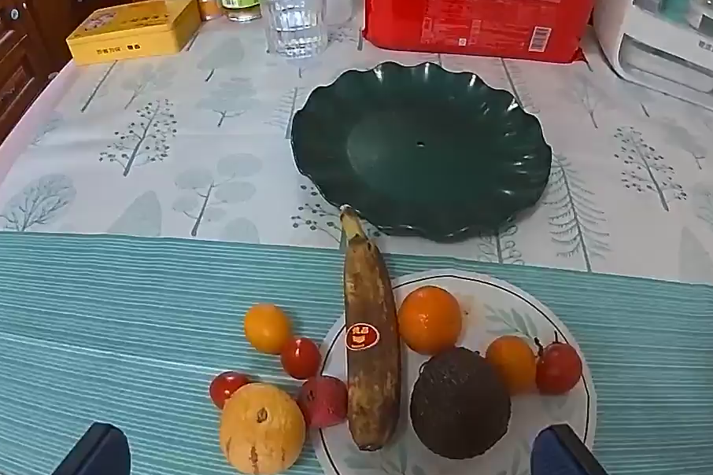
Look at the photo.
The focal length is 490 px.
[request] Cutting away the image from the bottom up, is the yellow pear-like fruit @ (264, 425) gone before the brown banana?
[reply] yes
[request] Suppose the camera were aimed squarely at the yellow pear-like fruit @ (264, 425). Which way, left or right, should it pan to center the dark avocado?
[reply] right
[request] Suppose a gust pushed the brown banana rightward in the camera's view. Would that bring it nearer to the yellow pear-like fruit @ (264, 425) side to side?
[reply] no
